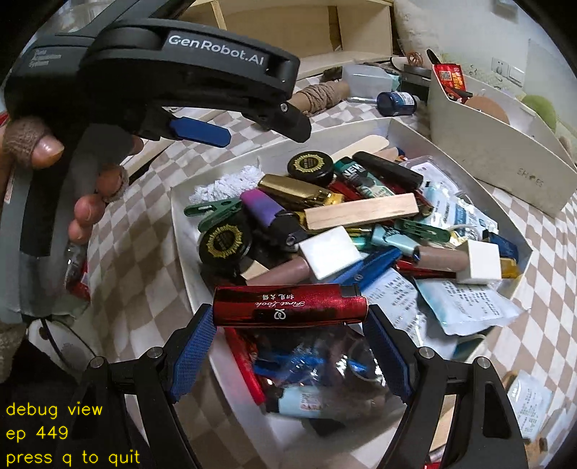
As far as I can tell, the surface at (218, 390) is fourteen centimetres from the camera.
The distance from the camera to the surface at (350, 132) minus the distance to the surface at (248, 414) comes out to fourteen centimetres.
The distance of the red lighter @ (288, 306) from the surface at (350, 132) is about twenty-four centimetres.
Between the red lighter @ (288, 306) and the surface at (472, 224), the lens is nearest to the red lighter @ (288, 306).
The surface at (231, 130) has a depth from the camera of thirty-four centimetres.
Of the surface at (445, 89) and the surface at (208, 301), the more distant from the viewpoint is the surface at (445, 89).
